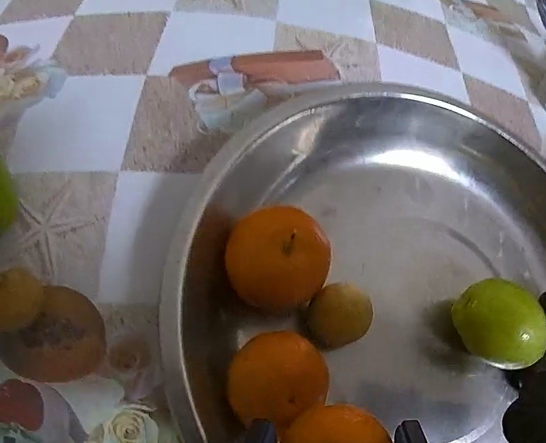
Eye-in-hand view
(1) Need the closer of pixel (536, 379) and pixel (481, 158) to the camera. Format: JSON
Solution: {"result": "pixel (536, 379)"}
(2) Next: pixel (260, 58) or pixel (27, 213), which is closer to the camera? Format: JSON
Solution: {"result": "pixel (27, 213)"}
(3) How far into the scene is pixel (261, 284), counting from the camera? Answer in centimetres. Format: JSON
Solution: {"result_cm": 14.2}
